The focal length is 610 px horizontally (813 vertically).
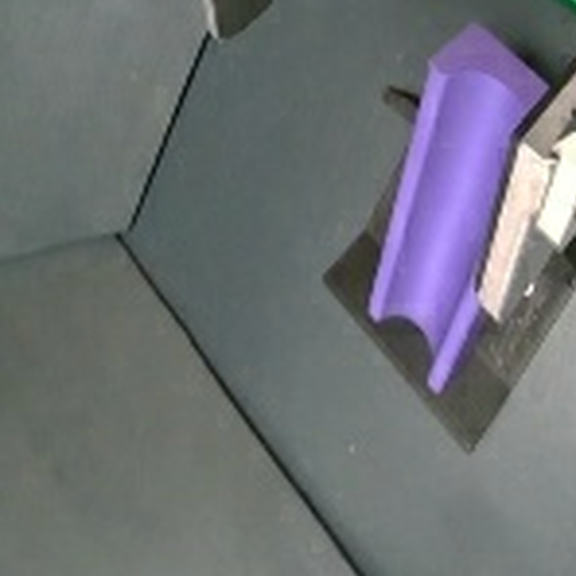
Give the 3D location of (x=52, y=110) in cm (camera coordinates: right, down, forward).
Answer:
(-18.0, -10.2, 47.2)

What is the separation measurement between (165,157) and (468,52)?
0.989 ft

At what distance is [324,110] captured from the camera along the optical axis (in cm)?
41.5

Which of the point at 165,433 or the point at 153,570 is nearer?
the point at 153,570

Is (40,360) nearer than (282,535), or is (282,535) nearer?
(282,535)

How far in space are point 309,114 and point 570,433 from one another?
0.228m

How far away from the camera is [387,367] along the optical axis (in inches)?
16.06

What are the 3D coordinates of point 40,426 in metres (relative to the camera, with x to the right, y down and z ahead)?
(-0.185, 0.077, 0.473)

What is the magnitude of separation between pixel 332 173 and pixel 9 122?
0.254 meters

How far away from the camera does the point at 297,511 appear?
441 mm

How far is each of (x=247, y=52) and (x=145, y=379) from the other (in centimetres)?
20.3

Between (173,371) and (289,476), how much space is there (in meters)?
0.110

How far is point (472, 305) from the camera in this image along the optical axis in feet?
0.966

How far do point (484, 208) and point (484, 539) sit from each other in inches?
7.09

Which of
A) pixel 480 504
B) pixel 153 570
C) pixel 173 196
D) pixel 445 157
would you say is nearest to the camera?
pixel 445 157

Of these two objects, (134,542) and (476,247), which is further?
(134,542)

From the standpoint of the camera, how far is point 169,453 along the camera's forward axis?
0.461 meters

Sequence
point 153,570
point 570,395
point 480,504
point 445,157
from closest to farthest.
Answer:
point 445,157 → point 570,395 → point 480,504 → point 153,570

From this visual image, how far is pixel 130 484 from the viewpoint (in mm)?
454

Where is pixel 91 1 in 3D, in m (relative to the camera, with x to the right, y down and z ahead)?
(-0.142, -0.156, 0.441)

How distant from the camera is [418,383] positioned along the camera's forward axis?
14.10 inches

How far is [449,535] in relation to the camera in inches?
15.56

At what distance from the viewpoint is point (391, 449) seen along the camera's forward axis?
41.2cm
